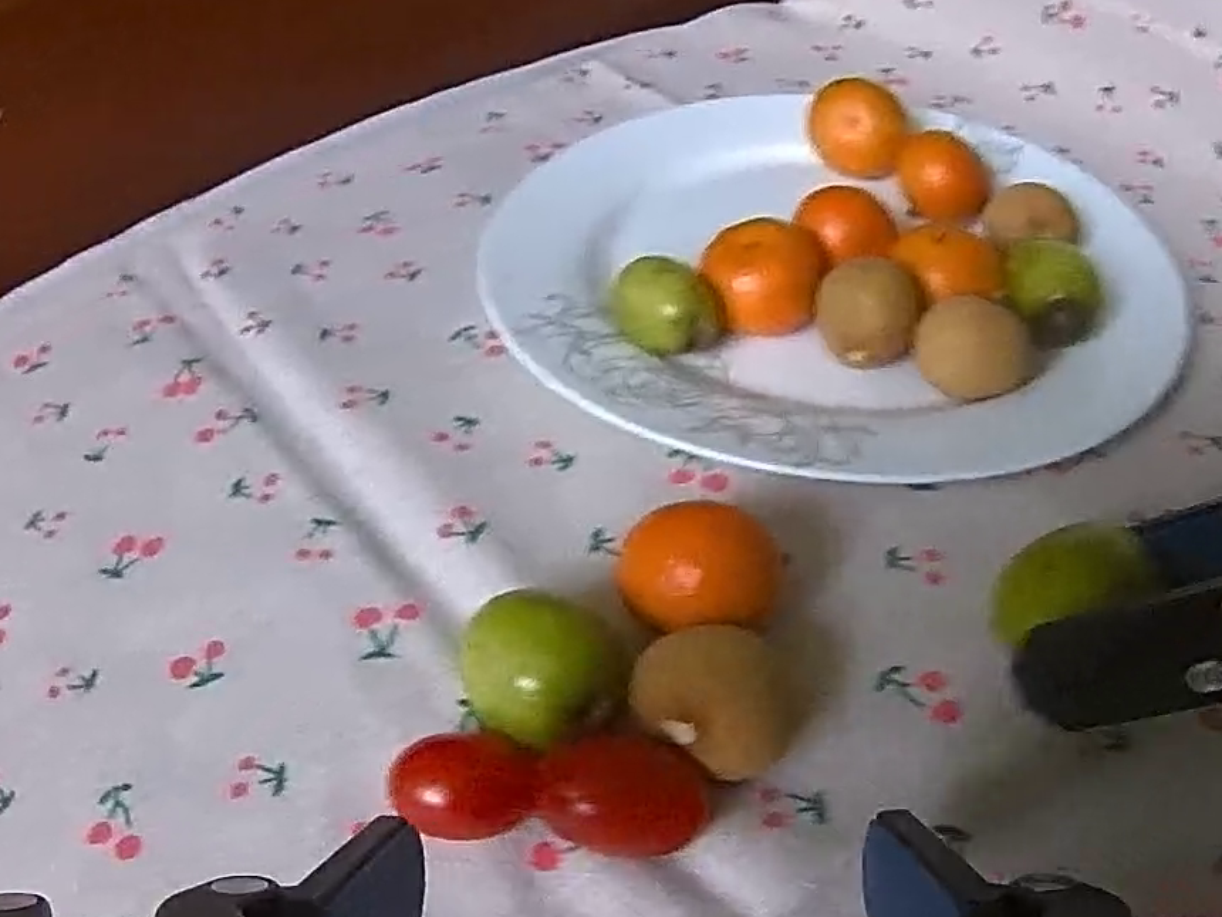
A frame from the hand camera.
**Question:** how wide the tangerine at (699, 567) is, in cm? Use a full sentence.
**Answer:** From the image, the width of the tangerine at (699, 567) is estimated at 3.3 cm.

**Question:** Can you estimate how wide the kiwi at (714, 700) actually is, in cm? Use a full sentence.
**Answer:** The estimated width of the kiwi at (714, 700) is 3.1 cm.

**Question:** Give the depth of the kiwi at (714, 700) relative to the camera. Use cm. Use a full sentence.
**Answer:** The depth at the kiwi at (714, 700) is 18.4 cm.

**Question:** For this image, determine the depth of the tangerine at (699, 567). Use cm. Use a full sentence.
**Answer:** The estimated depth of the tangerine at (699, 567) from the camera is 20.0 cm.

**Question:** How far from the tangerine at (699, 567) is the kiwi at (714, 700), in cm? Use a full sentence.
**Answer:** The distance of the kiwi at (714, 700) from the tangerine at (699, 567) is about 2.8 cm.

